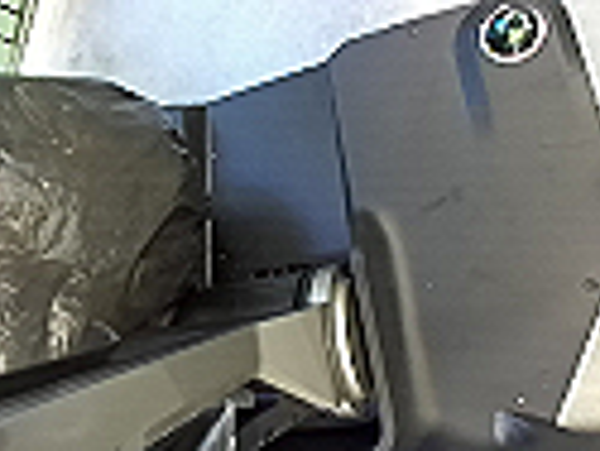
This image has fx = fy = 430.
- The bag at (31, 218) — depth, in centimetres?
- 26.9 centimetres from the camera.
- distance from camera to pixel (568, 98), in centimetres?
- It's 36.7 centimetres away.
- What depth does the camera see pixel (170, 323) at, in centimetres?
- Pixel (170, 323) sits about 37.6 centimetres away.
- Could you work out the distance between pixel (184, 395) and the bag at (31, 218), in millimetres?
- Straight line: 156 millimetres.
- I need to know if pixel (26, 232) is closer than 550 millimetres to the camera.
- Yes.
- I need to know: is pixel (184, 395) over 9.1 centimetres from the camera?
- Yes.
